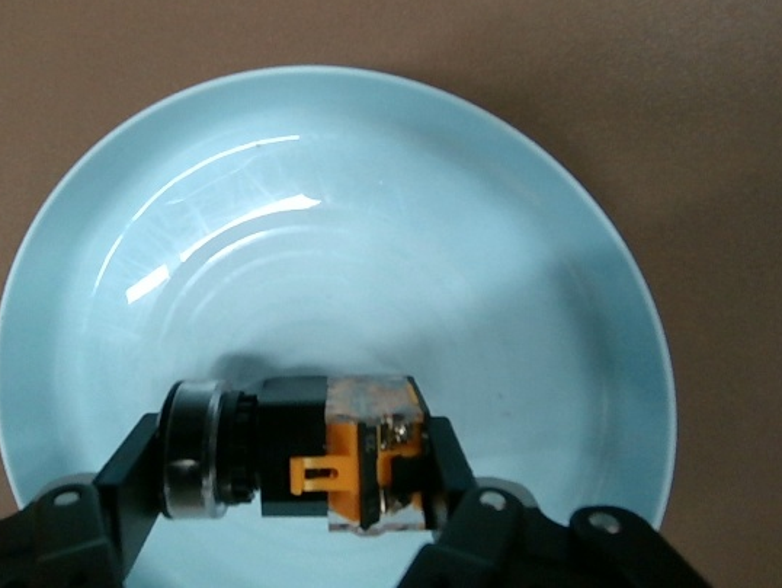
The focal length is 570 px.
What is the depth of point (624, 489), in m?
0.144
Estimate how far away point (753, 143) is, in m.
0.144
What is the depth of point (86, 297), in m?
0.168
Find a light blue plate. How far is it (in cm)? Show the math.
Location: (288, 220)
Endpoints: (8, 279), (652, 301)
Size in pixels = √((652 - 8)² + (301 - 279)²) = 644 px
Physical size ≈ 16.9 cm
Depth = focal length × physical size / size in pixels = 570 × 16.9 / 644 = 15.0 cm
